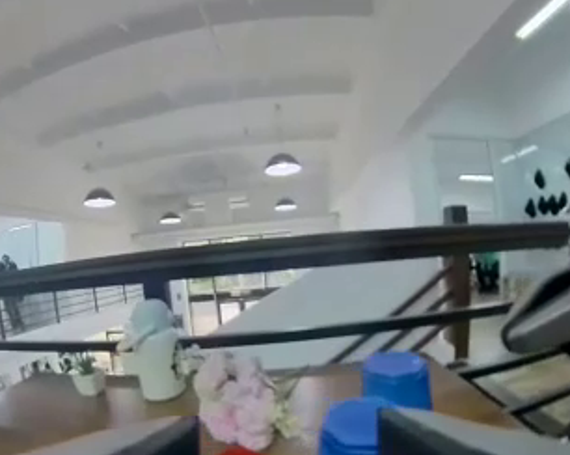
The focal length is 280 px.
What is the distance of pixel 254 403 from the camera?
29.4 cm

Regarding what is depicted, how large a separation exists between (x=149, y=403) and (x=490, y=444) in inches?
17.87

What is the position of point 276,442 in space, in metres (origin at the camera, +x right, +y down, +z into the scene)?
(-0.010, 0.256, 0.275)

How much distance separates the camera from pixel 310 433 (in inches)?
11.48

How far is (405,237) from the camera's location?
604 millimetres

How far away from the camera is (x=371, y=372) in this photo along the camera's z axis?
0.581 feet

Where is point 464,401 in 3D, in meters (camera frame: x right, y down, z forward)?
(0.275, 0.252, 0.328)

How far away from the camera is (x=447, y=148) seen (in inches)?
126.10

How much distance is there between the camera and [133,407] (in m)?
0.333

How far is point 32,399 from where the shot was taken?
0.304 m

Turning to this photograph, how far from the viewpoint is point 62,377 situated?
39.3cm

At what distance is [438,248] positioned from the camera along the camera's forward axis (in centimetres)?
60.5

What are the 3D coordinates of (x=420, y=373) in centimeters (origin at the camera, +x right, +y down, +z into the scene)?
(9.6, 10.0, 16.9)
